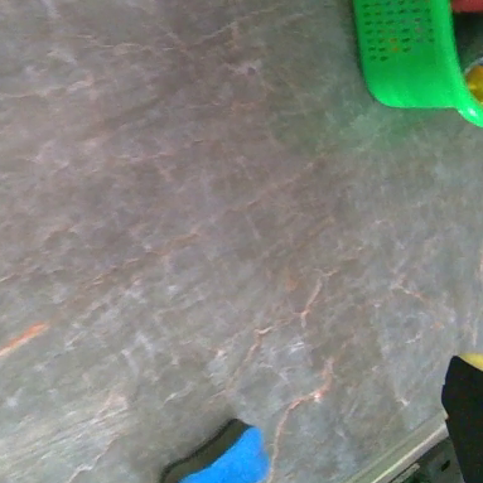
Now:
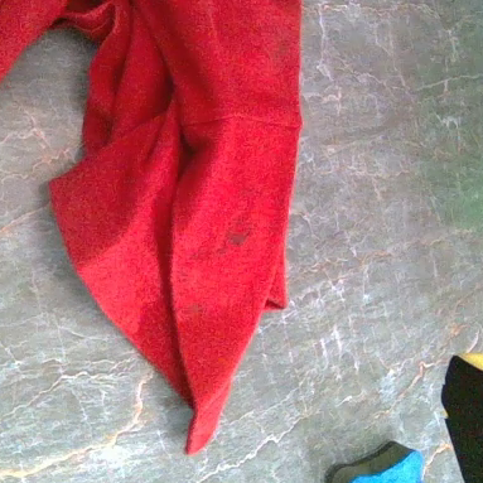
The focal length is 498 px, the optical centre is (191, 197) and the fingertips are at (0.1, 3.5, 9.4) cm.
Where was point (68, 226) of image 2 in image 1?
out of view
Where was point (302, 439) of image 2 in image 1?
[121, 455]
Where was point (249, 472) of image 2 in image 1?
out of view
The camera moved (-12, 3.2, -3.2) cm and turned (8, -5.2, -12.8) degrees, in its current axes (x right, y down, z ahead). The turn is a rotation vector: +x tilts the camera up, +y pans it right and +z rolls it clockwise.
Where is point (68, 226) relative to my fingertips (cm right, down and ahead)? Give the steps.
In image 1: out of view, so can't triangulate
Estimated depth: about 22.3 cm
Right of the camera = (x - centre x) * depth / focal length = (68 - 191) * 22.3 / 498 = -5.5 cm
Down from the camera = (y - centre y) * depth / focal length = (226 - 197) * 22.3 / 498 = 1.3 cm
From the fingertips = (right, down, depth) - fingertips = (-5.5, 1.3, 22.3) - (0.1, 3.5, 9.4) = (-5.6, -2.2, 12.9) cm
Between the fingers? no
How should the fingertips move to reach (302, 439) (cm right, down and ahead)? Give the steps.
In image 1: (121, 455)
Lens distortion: small
Corrected for the turn = (121, 455) rotated by (-8, 5.2, 12.8) degrees = (95, 526)
Disparity in x = 95 - 302 = -207 px
Pixels from centre = 95 - 191 = -96 px
Depth = (focal length * move right - pixels from centre * move ahead) / disparity = (498 * (-12) - (-96) * (-3.2)) / (-207) = (-5976 - 307.2) / (-207) = -6283.2 / (-207) = 30.4 cm
Right of the camera = (x - centre x) * depth / focal length = (302 - 191) * 30.4 / 498 = 6.8 cm
Down from the camera = (y - centre y) * depth / focal length = (439 - 197) * 30.4 / 498 = 14.8 cm
From the fingertips = (right, down, depth) - fingertips = (6.8, 14.8, 30.4) - (0.1, 3.5, 9.4) = (6.7, 11.3, 21.0) cm
Between the fingers? no
